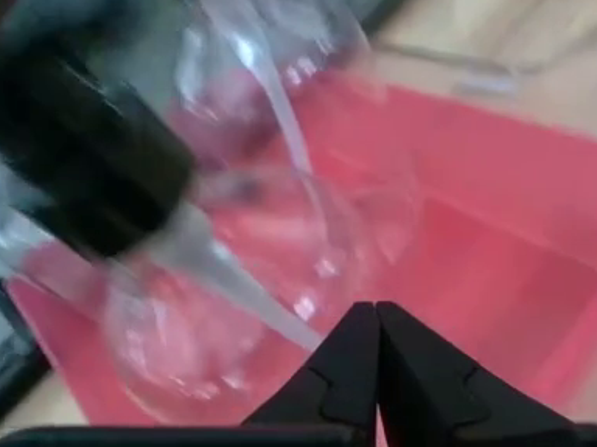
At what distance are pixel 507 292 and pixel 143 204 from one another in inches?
6.29

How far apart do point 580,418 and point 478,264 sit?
75 millimetres

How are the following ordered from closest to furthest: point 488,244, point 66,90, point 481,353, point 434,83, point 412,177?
point 66,90 < point 481,353 < point 488,244 < point 412,177 < point 434,83

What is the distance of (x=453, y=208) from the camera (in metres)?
0.246

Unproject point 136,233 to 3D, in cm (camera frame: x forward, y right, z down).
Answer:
(11.9, -3.7, 0.2)

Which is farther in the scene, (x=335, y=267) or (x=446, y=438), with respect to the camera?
(x=335, y=267)

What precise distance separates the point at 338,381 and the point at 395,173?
212mm

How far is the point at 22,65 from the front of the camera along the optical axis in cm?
9.7

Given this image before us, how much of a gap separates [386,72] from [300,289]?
6.83 inches

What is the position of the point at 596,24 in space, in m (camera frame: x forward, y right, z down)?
(0.279, 0.170, -0.114)

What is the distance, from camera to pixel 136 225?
0.117 m

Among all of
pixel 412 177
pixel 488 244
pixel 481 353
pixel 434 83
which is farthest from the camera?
pixel 434 83

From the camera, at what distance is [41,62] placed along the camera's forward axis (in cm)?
9.9

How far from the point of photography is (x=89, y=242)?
119 mm

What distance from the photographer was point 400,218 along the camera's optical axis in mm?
253

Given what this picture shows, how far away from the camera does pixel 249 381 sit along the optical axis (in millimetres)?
229

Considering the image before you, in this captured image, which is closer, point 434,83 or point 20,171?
point 20,171

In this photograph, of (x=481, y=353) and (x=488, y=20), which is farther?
(x=488, y=20)

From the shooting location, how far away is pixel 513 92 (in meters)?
0.277

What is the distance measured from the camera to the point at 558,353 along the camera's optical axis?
187 mm

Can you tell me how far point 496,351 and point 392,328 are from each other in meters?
0.131

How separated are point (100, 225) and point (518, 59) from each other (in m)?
0.264

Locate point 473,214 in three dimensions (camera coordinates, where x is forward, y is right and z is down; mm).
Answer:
(239, 85, -4)
